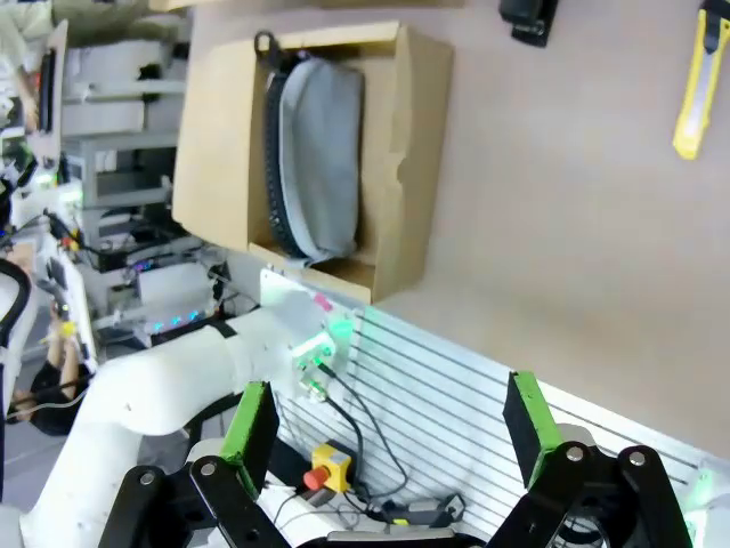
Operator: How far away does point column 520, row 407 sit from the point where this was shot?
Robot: 11.5cm
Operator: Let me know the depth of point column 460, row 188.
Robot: 35.4cm
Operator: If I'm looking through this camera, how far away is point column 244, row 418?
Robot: 11.9cm
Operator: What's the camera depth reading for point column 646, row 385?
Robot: 30.5cm
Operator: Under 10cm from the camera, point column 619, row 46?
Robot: No
